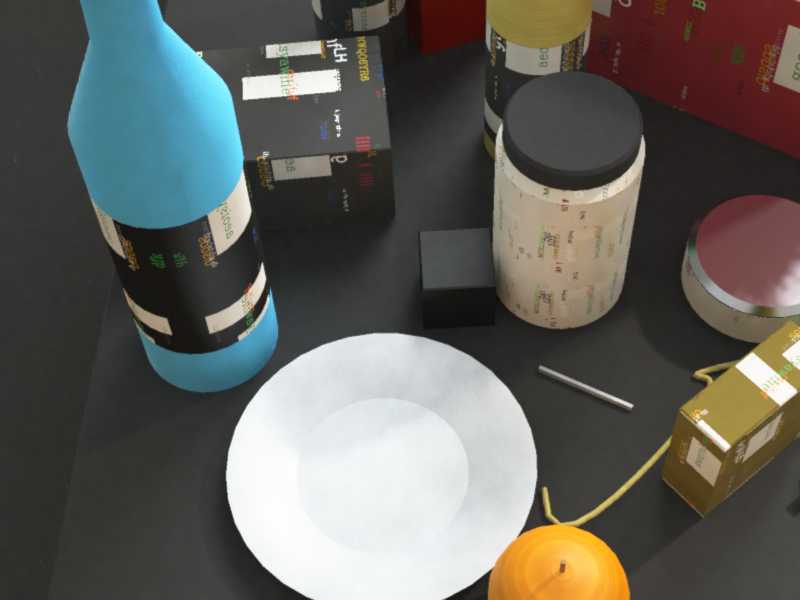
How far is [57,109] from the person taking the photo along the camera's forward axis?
6.307 feet

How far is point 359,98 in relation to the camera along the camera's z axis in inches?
31.15

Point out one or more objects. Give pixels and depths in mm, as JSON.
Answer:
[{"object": "jar", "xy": [565, 197], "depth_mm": 674}]

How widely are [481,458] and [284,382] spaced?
0.115m

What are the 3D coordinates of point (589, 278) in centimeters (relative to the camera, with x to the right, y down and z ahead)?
(10.1, -1.1, 73.0)

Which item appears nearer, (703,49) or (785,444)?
(785,444)

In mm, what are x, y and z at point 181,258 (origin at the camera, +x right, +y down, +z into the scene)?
(-105, -20, 656)

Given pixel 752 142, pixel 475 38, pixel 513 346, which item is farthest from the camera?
pixel 475 38

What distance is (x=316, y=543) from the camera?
69.8 centimetres

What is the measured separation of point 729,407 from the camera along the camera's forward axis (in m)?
0.658

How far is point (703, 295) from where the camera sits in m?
0.754

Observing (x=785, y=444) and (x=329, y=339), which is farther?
(x=329, y=339)

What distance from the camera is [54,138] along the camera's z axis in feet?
6.207

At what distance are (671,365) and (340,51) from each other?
0.267 m

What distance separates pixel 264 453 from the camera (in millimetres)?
724

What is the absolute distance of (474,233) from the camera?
764mm

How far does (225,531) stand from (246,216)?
167 mm

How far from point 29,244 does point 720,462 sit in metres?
1.310
